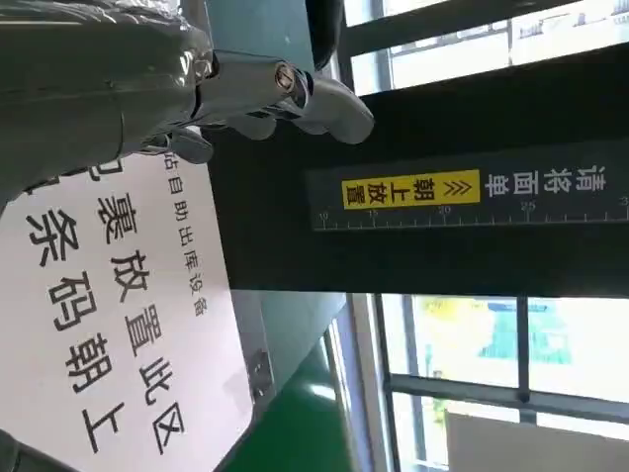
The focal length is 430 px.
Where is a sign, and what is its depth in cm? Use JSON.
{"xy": [569, 183], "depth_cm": 23.6}
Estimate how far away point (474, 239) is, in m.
0.270
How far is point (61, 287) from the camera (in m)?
0.228
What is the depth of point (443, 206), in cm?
27.3
